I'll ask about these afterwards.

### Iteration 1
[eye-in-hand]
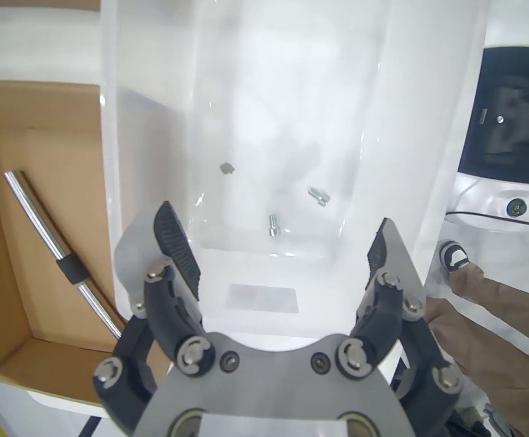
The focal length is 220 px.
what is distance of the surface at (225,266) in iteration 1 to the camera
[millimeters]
Roughly 249 millimetres from the viewpoint.
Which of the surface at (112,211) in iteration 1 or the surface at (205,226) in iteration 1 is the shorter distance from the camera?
The surface at (112,211) in iteration 1 is closer.

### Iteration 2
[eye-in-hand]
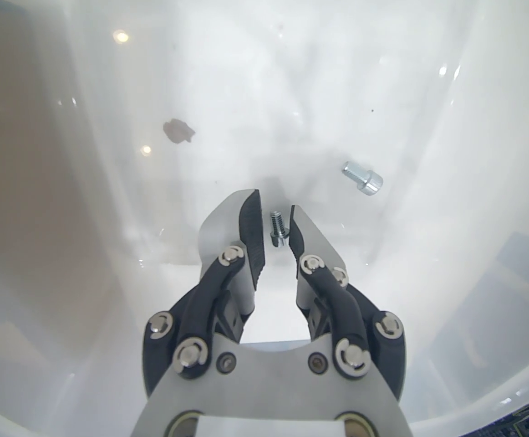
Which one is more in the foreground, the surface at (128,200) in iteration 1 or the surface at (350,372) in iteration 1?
The surface at (350,372) in iteration 1 is closer to the camera.
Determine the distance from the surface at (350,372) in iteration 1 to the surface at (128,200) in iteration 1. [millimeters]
The distance is about 144 millimetres.
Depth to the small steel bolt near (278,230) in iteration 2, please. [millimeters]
It's about 139 millimetres away.
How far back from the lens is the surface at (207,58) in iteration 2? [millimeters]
88 millimetres from the camera.
